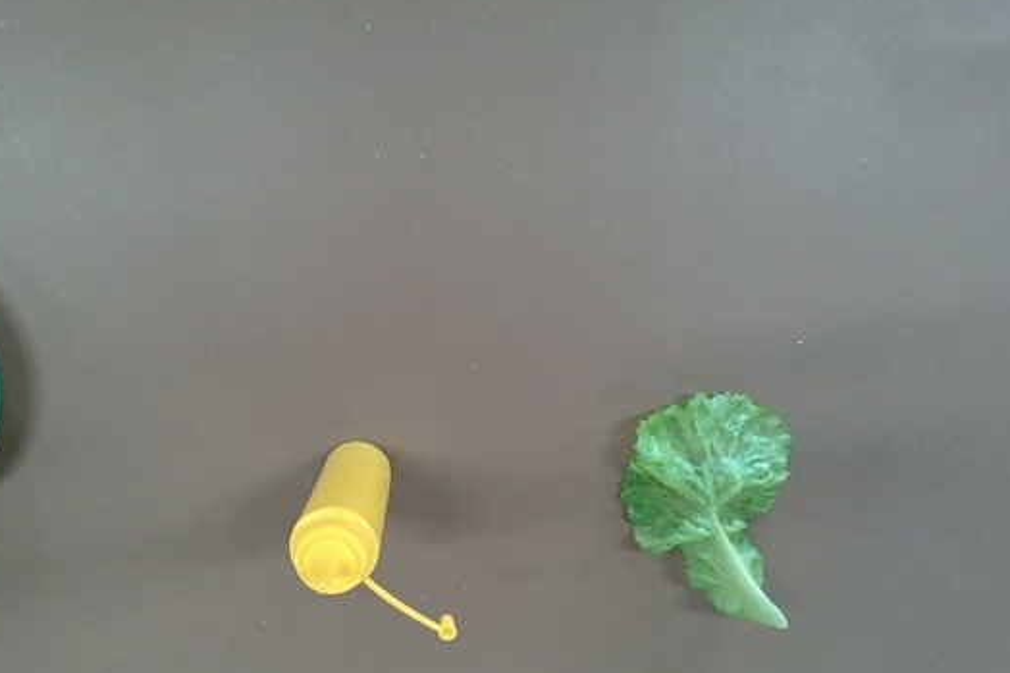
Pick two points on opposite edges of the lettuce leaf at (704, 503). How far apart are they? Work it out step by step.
Real size ≈ 13.8 cm
Endpoints: (703, 591), (707, 396)
Apparent size = √((707 − 703)² + (591 − 396)²) = 195 px
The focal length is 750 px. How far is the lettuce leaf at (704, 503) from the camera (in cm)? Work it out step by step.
Depth = focal length × real size ÷ apparent size = 750 × 13.8 ÷ 195 = 53.1 cm
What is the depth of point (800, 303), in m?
0.49
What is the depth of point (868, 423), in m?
0.51
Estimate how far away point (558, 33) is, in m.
0.45
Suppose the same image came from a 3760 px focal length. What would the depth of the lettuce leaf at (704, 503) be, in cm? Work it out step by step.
Depth = focal length × real size ÷ apparent size = 3760 × 13.8 ÷ 195 = 266.1 cm
